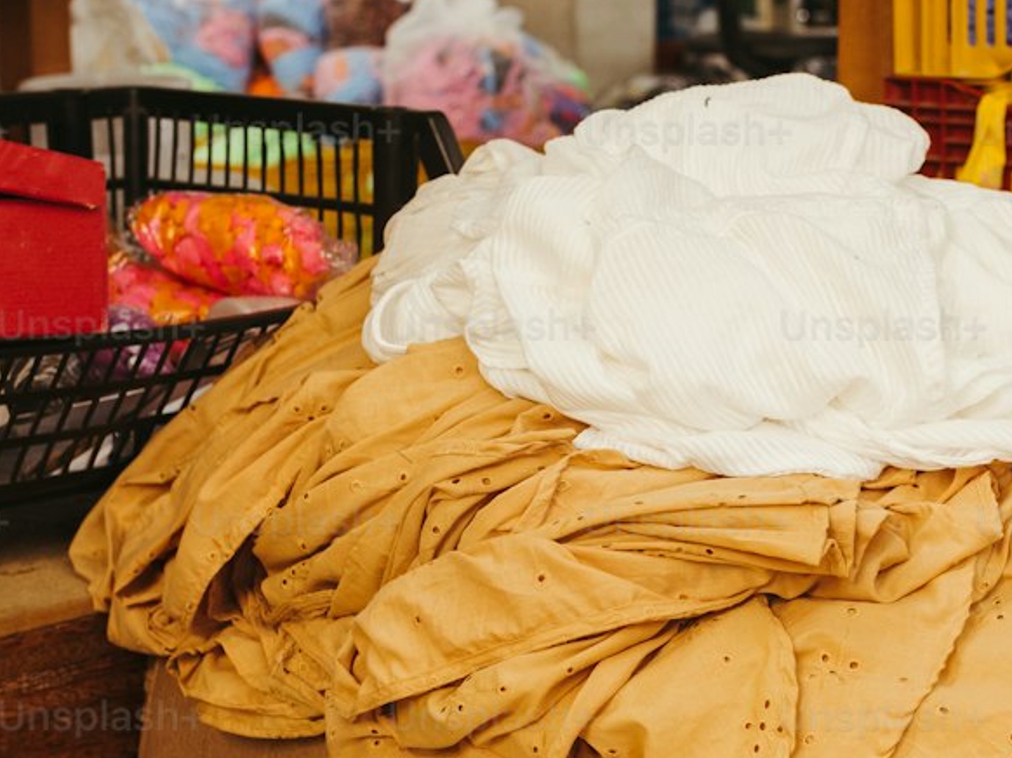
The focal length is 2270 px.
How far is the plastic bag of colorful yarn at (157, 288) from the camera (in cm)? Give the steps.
Edges: (107, 296), (215, 296)
Physical span: about 12.2 cm
Span in pixels = 215 - 107 = 108 px
Distance from the camera = focal length * physical span / span in pixels = 2270 * 12.2 / 108 = 256.4 cm
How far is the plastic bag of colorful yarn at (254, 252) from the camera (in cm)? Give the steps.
Edges: (130, 240), (353, 252)
Physical span: about 25.0 cm
Span in pixels = sqrt((353 - 130)^2 + (252 - 240)^2) = 223 px
Distance from the camera = focal length * physical span / span in pixels = 2270 * 25.0 / 223 = 254.5 cm
